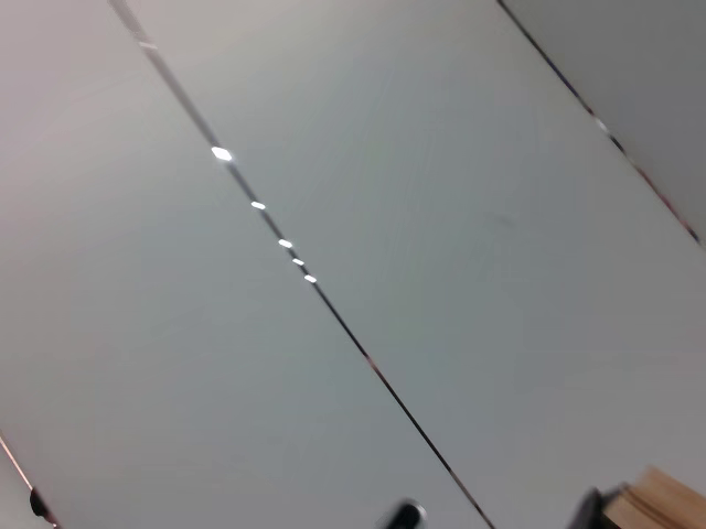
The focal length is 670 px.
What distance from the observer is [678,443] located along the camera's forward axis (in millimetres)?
774

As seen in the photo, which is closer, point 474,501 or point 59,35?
point 474,501

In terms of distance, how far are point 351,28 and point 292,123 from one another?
0.146m

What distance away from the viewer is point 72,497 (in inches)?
32.47

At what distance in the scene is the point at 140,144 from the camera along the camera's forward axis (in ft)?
2.867

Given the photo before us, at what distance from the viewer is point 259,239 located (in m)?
0.842

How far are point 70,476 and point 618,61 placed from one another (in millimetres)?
812

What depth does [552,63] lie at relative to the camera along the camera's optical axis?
84.1cm

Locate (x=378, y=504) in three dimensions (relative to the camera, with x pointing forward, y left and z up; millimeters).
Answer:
(797, -22, -283)

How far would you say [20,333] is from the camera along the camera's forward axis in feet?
2.799

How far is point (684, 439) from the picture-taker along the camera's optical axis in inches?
30.46

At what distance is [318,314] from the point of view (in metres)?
0.828

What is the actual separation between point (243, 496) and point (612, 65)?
2.175 feet

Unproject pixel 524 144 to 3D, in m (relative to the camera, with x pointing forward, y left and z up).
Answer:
(0.833, -0.203, 0.151)

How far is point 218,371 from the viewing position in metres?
0.828

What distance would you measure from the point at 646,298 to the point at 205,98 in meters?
0.605

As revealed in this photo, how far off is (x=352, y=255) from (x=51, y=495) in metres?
0.473

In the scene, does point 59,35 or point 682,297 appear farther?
point 59,35

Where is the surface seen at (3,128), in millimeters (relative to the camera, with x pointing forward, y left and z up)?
(891, 471, 182)

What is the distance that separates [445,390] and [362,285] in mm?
162
